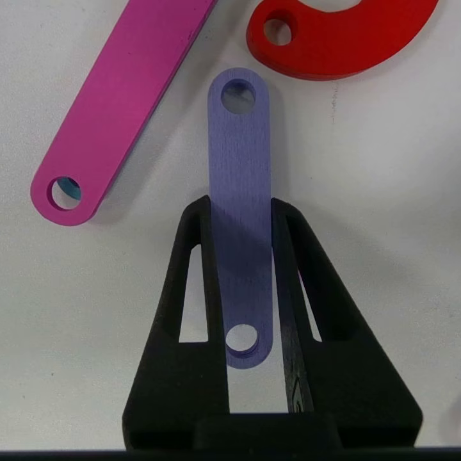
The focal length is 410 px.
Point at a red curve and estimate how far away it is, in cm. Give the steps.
Pixel: (348, 38)
Opposite edges: (246, 40), (412, 40)
Size in the image = 412 − 246 = 166 px
Real size ≈ 4.9 cm
Distance = focal length × real size ÷ size in the image = 410 × 4.9 ÷ 166 = 12.1 cm
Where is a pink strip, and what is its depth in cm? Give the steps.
Pixel: (118, 109)
Opposite edges: (83, 82), (148, 120)
Size in the image = √((148 − 83)² + (120 − 82)²) = 75 px
Real size ≈ 2.0 cm
Distance = focal length × real size ÷ size in the image = 410 × 2.0 ÷ 75 = 10.9 cm
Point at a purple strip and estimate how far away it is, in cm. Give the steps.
Pixel: (239, 192)
Opposite edges: (238, 68), (242, 369)
Size in the image = √((242 − 238)² + (369 − 68)²) = 301 px
Real size ≈ 8.7 cm
Distance = focal length × real size ÷ size in the image = 410 × 8.7 ÷ 301 = 11.9 cm
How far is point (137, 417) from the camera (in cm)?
6.7
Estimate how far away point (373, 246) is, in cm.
13.5
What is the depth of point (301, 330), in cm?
8.2
